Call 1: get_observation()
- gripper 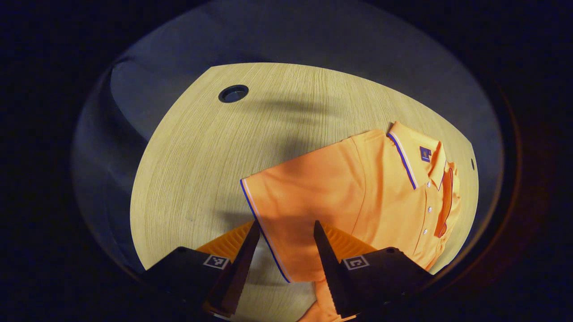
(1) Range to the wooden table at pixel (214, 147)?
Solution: 6.7 in
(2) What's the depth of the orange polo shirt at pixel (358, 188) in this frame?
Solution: 6.1 in
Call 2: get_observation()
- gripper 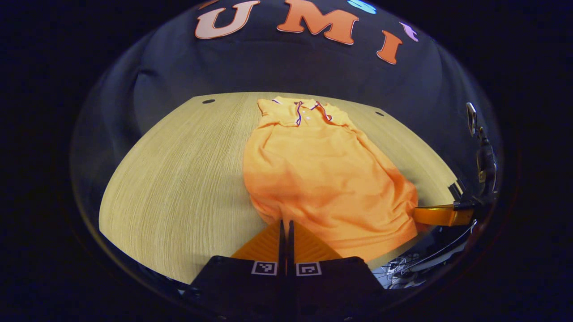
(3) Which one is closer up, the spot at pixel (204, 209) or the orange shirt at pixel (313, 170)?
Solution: the spot at pixel (204, 209)
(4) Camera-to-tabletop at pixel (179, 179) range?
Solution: 7.5 in
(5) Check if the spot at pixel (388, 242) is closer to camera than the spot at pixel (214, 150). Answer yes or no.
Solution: yes
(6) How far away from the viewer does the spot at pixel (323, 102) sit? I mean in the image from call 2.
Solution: 22.9 in
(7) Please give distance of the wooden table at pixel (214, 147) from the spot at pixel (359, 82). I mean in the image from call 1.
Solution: 12.3 in
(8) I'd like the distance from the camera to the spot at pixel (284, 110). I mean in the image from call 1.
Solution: 7.5 in
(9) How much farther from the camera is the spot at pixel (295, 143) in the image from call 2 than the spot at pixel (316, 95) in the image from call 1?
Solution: 3.5 in
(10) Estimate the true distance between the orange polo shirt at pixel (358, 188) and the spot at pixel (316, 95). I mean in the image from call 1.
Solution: 6.8 in
